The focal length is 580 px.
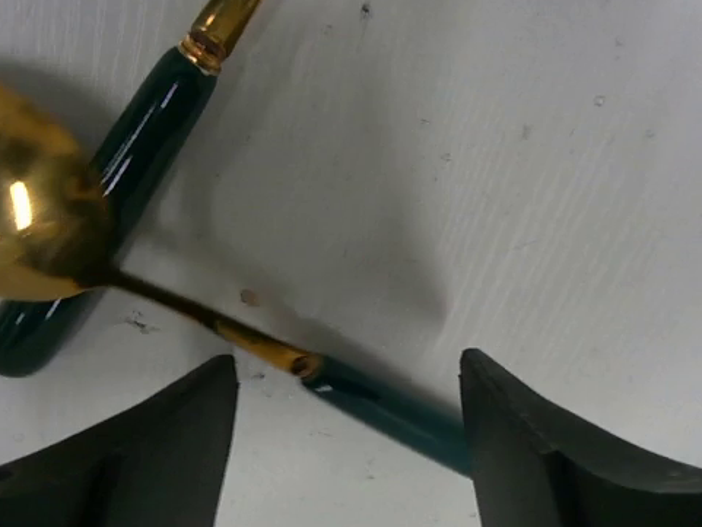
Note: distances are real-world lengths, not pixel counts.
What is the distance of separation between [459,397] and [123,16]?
5.30 inches

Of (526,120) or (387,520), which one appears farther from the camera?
(387,520)

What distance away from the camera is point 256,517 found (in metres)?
0.180

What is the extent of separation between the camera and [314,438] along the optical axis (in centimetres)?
17.1

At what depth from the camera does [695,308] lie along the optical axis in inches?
7.34

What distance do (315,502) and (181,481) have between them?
89mm

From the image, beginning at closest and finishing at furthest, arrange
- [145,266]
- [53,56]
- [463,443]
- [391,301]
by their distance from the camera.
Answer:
[53,56] → [145,266] → [391,301] → [463,443]

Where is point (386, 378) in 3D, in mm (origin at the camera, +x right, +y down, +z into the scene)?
(10, 34, 167)

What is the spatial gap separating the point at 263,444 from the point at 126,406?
0.040m

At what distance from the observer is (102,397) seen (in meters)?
0.146

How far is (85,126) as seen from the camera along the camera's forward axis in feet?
0.380

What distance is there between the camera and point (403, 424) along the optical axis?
0.168 m

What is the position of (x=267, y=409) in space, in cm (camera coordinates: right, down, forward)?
(-2.3, 4.1, 16.1)

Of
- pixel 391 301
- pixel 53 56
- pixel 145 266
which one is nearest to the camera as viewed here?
pixel 53 56

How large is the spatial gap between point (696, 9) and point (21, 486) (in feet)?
0.544

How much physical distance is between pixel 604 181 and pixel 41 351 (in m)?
0.146

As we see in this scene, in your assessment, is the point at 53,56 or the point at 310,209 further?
the point at 310,209

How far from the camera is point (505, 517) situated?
10.1 centimetres

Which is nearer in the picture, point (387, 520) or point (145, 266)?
point (145, 266)

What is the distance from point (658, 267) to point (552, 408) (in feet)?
0.318

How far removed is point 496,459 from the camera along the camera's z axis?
0.107 meters

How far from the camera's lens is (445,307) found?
0.160 metres

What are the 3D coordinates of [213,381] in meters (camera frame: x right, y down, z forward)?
(-0.031, 0.027, 0.129)
